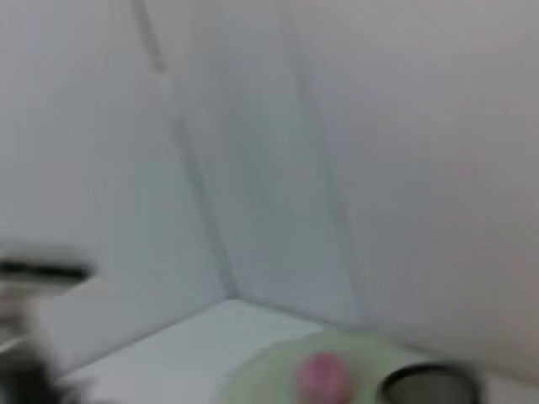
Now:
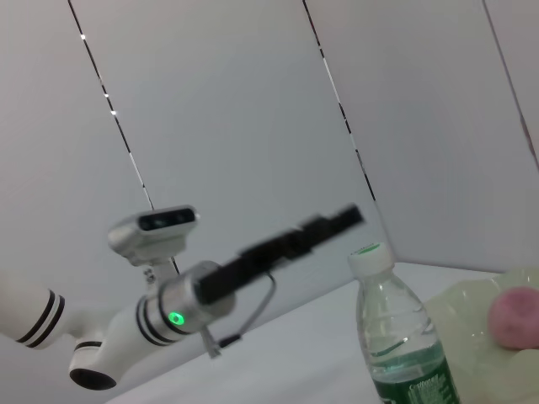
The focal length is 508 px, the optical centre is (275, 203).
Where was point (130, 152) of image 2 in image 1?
out of view
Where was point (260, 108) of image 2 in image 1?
[93, 139]
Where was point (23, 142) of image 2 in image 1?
out of view
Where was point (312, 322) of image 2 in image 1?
[127, 364]
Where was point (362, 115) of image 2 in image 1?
[197, 160]
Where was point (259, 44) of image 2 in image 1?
[97, 74]
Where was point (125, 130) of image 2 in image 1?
out of view
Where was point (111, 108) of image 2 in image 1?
out of view
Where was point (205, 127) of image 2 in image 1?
[27, 155]
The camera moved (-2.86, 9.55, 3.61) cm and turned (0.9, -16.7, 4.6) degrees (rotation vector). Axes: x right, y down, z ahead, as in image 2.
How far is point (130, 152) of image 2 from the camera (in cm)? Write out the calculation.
Match in image 1: out of view, so can't triangulate
Depth ~ 91.1 cm
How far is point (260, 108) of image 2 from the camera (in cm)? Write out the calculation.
Match in image 1: (93, 139)
Lens distortion: small
With the camera's turn undone = (93, 139) rotated by (-0.9, 16.7, -4.6) degrees = (244, 159)
Shift in y = 159 - 108 = 51 px
Pixels from centre = 159 - 203 = -44 px
Depth = (focal length * move down - pixels from centre * move ahead) / shift = (508 * 9.55 - (-44) * 3.61) / 51 = (4851.4 - (-158.84)) / 51 = 5010.24 / 51 = 98.2 cm
